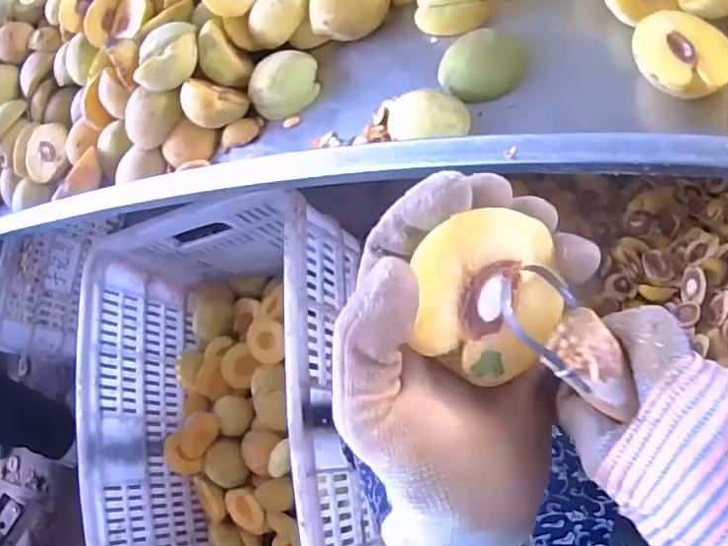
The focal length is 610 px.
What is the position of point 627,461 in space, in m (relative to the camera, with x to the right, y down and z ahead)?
(0.087, 0.063, 0.182)

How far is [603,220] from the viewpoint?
68.6 centimetres

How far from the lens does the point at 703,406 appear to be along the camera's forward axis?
16.4 centimetres

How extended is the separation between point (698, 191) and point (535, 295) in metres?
0.548

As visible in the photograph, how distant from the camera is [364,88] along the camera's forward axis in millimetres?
492

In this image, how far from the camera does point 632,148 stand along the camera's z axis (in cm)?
32.2

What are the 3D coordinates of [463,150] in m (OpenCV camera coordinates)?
(0.059, -0.077, 0.371)

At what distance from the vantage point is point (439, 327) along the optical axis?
21.0 cm

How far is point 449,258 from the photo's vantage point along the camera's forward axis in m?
0.208

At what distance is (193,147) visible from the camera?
0.541 m

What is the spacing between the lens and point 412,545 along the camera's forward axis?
0.213m

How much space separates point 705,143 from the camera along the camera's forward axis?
0.302 metres

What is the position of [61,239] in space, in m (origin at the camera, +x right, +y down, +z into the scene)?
(-0.600, -0.087, 1.080)
